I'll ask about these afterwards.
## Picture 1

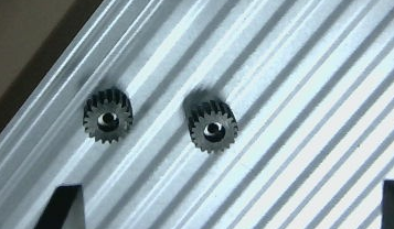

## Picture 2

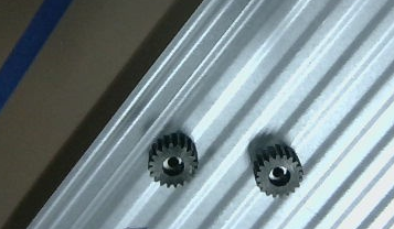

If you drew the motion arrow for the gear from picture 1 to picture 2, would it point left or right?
right
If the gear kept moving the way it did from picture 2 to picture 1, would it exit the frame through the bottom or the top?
the top
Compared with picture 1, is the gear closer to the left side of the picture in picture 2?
no
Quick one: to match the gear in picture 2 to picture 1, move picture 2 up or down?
up
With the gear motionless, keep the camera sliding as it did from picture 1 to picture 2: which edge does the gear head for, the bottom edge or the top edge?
the bottom edge
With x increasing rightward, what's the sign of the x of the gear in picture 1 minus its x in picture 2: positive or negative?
negative
